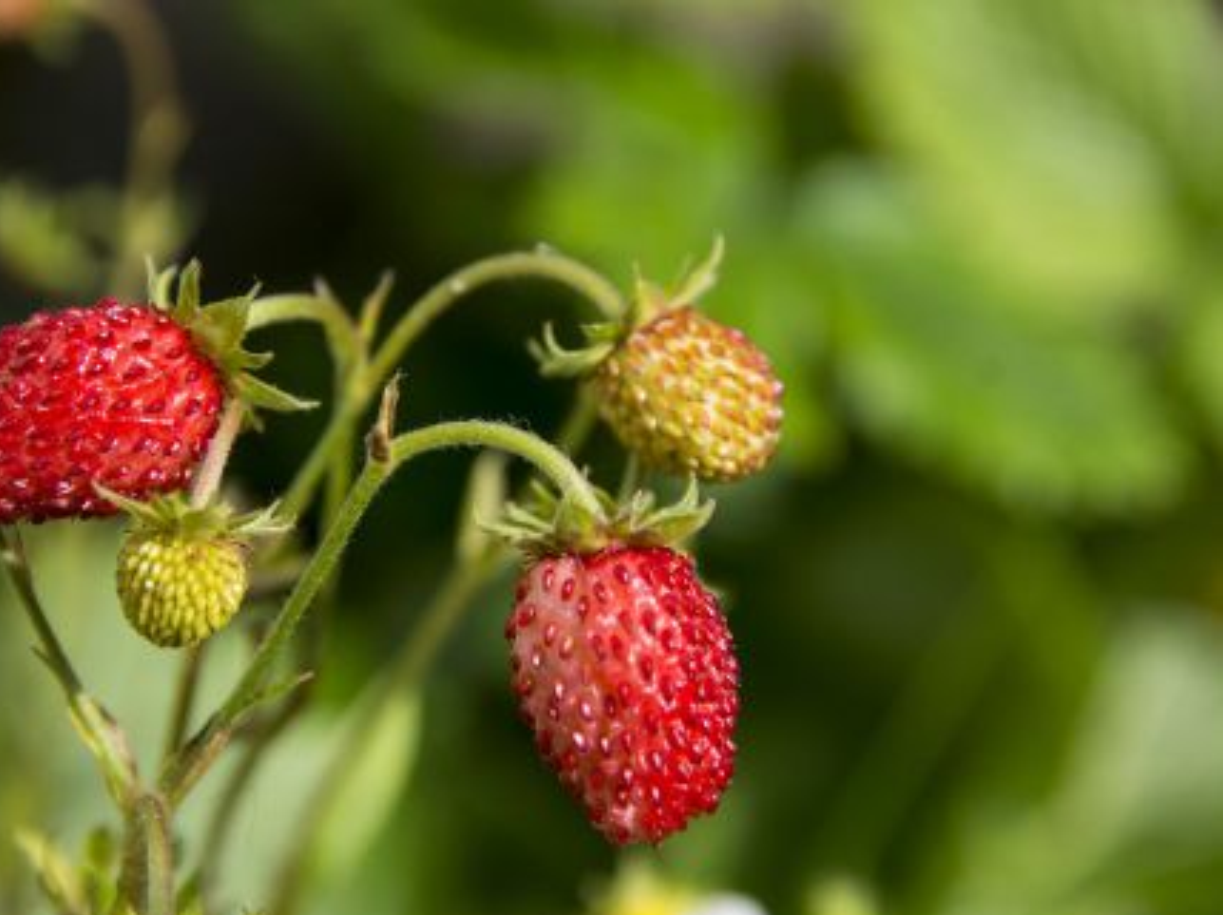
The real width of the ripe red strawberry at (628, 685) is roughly 0.010 meters.
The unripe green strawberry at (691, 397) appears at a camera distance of 0.188 meters.
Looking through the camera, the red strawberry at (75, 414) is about 0.180 meters away.
